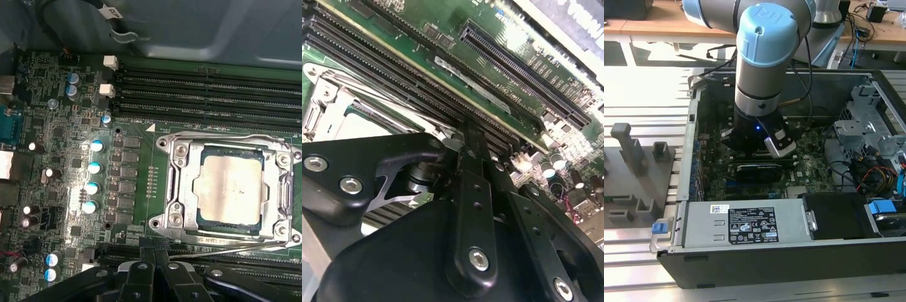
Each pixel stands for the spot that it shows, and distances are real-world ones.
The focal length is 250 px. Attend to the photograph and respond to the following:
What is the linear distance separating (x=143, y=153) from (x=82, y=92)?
0.07 meters

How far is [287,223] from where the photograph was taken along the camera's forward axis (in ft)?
0.55

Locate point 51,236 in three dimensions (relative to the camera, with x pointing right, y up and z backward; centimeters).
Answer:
(-6.9, -5.9, -16.8)

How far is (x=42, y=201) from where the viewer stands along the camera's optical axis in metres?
0.17

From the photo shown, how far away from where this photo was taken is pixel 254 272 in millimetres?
164

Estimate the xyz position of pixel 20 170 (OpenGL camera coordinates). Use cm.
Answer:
(-8.6, -1.3, -16.0)

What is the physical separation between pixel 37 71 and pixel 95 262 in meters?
0.14

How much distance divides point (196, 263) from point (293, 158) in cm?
9.6

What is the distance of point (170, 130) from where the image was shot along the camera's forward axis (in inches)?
7.08

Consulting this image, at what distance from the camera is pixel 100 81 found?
0.18 m

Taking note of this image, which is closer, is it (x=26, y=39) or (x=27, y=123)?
(x=26, y=39)

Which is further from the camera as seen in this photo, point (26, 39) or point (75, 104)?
point (75, 104)

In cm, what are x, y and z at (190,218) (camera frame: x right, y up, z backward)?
(2.6, -4.4, -16.5)

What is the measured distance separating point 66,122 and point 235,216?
0.13m

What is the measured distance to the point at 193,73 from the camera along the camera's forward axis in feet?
0.60

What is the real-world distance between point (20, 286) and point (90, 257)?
0.199 ft

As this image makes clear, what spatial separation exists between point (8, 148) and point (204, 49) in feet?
0.51

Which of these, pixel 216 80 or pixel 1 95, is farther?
pixel 216 80

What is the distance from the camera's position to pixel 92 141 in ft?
0.58

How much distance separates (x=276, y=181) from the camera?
0.558 ft

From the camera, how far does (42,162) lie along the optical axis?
0.17 metres
